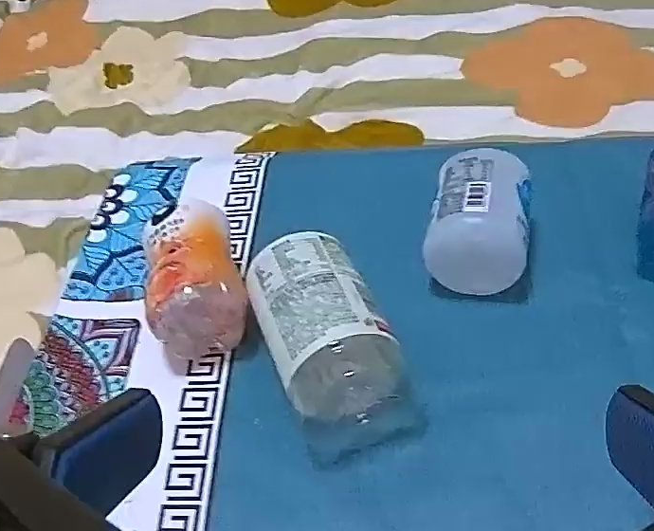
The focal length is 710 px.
**Question:** How far is the point at (441, 73) located from the point at (486, 448), in inches? No need to be exact. Number only.
**Answer:** 27

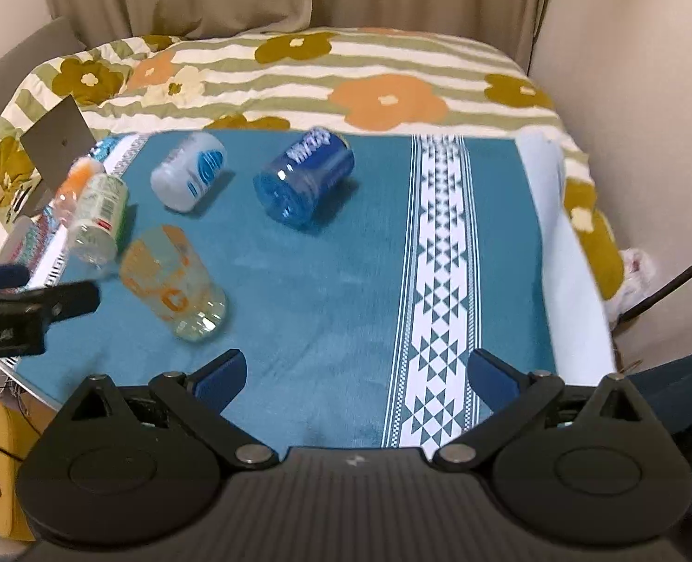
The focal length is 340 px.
**Question:** How far is the point at (513, 326) located from the point at (337, 162), in inches? No need to be exact. Number only.
**Answer:** 8

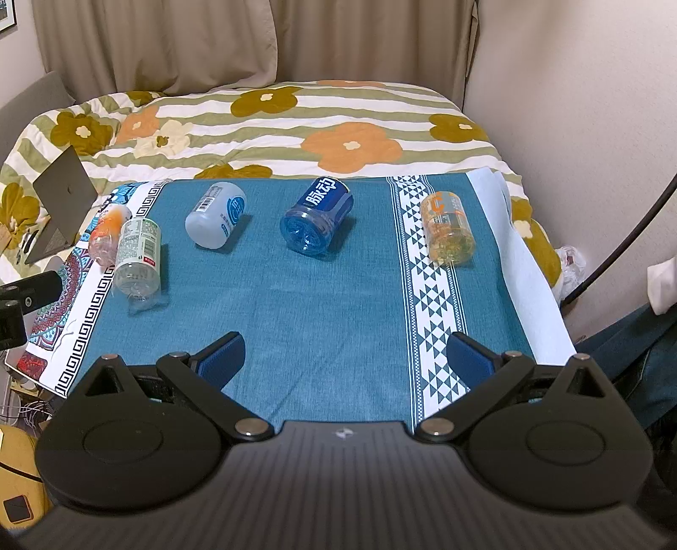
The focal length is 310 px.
**Question:** How far is the point at (462, 69) located from the point at (226, 220), in inches? No need to be exact. Number only.
**Answer:** 54

